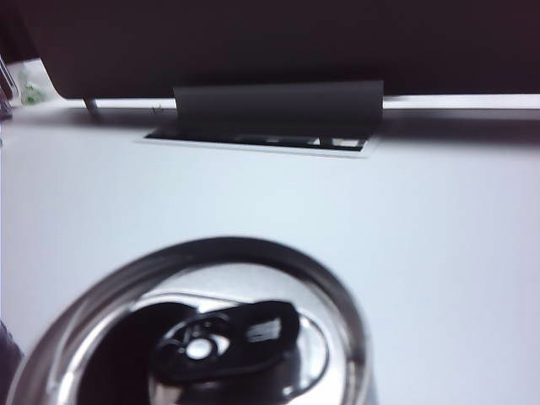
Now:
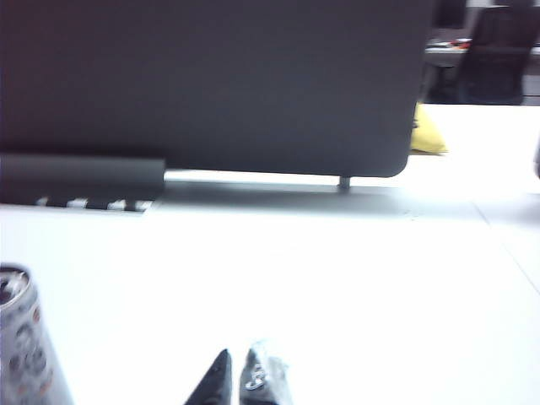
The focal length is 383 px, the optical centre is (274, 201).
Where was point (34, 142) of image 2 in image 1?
[230, 70]
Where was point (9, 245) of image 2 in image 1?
[211, 185]
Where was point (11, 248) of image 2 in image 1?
[213, 189]
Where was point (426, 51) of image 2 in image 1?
out of view
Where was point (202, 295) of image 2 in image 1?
[500, 287]
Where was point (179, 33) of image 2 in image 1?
out of view
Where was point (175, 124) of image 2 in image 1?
[406, 25]
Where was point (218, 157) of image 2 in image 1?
[467, 71]
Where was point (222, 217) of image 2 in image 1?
[483, 158]
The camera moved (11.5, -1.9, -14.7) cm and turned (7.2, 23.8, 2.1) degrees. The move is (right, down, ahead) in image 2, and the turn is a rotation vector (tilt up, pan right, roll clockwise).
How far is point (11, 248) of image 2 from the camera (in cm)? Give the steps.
Match in image 1: (213, 189)
Lens distortion: small
Without the rotation = (213, 189) rotated by (-7.2, -23.8, -2.1) degrees = (26, 246)
Disparity in x = 26 - 11 = 15 px
Pixels from centre = 26 - 274 = -248 px
Depth = (focal length * move right - pixels from centre * move ahead) / disparity = (383 * 11.5 - (-248) * (-14.7)) / 15 = (4404.5 - 3645.6) / 15 = 758.9 / 15 = 50.6 cm
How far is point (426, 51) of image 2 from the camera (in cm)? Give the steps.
Match in image 1: out of view, so can't triangulate
Depth by eye: about 56.0 cm
